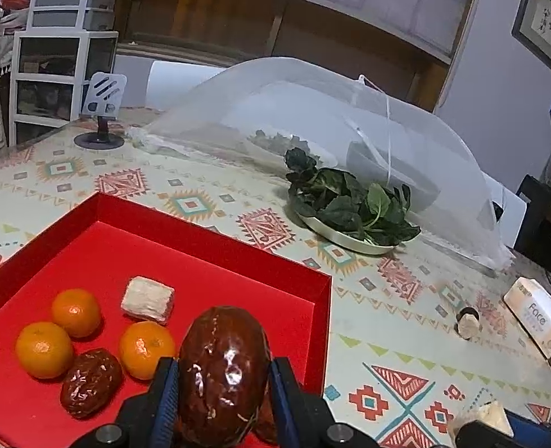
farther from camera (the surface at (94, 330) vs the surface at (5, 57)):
the surface at (5, 57)
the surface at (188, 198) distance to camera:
16.1 in
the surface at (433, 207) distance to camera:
21.5 in
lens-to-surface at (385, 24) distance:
49.4 in
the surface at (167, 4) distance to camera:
53.8 in
